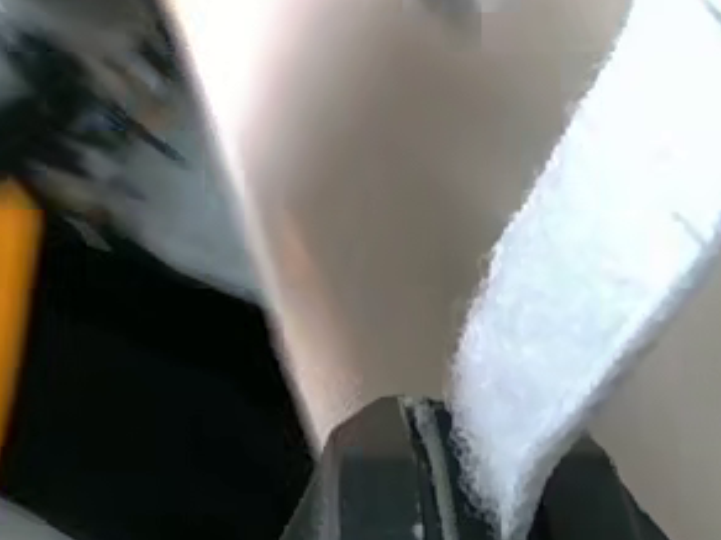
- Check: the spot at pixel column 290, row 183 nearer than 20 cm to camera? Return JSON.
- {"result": false}
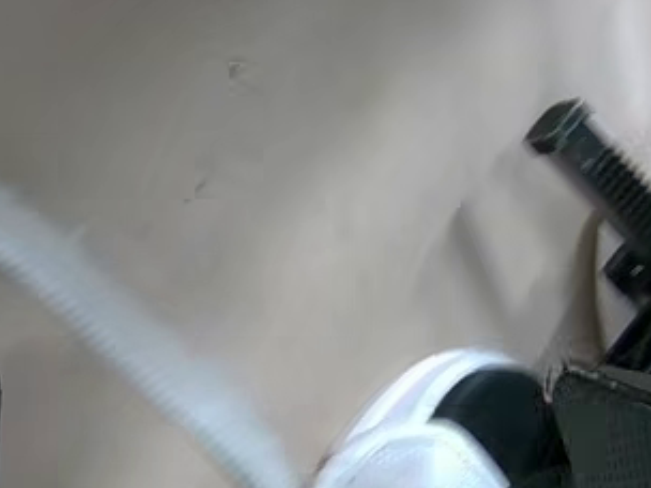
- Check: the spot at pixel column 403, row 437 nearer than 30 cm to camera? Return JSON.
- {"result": true}
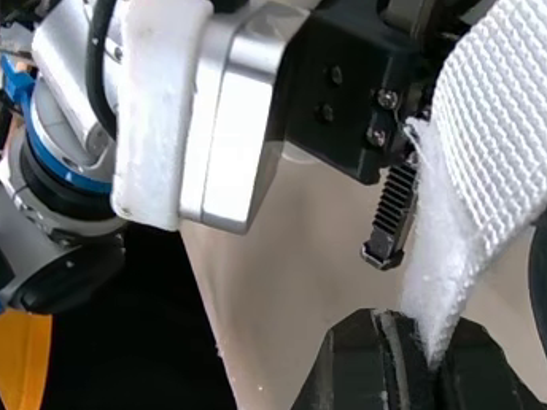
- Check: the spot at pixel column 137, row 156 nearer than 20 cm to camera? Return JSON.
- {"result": true}
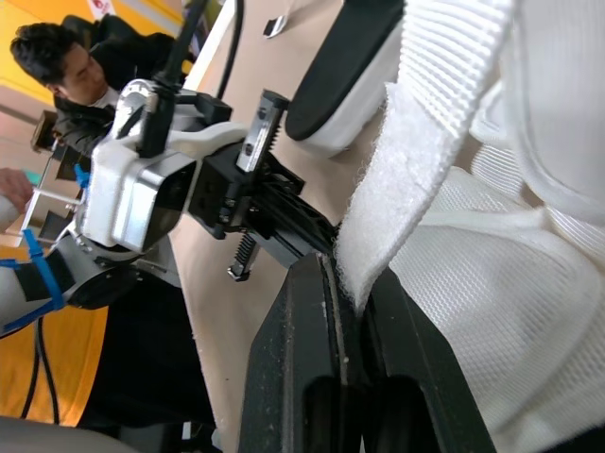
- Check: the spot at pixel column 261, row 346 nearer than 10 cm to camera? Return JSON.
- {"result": true}
